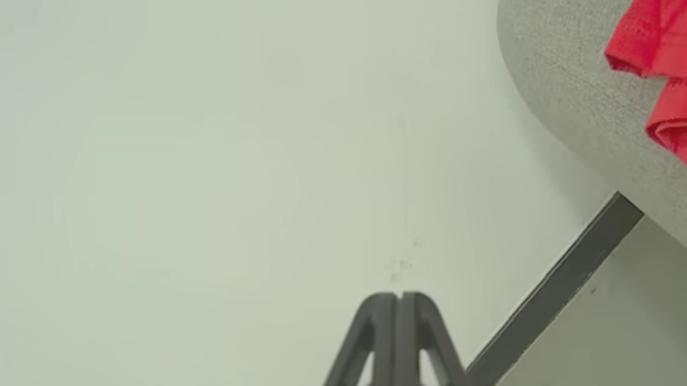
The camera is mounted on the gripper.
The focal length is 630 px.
**does pixel x=421, y=115 sit further than 1m away from the lens
Return a boolean.**
false

**Can you tell if pixel x=686, y=352 is more than 0.26m away from the camera? Return a boolean.**
true

**In three-dimensional space, how far apart are pixel x=559, y=17 and pixel x=686, y=352?**
0.368m

**How far from the camera would you say pixel x=253, y=203 is?**
0.638m

**whether pixel x=491, y=193 is farther from the viewer than pixel x=559, y=17
Return a boolean.**
true

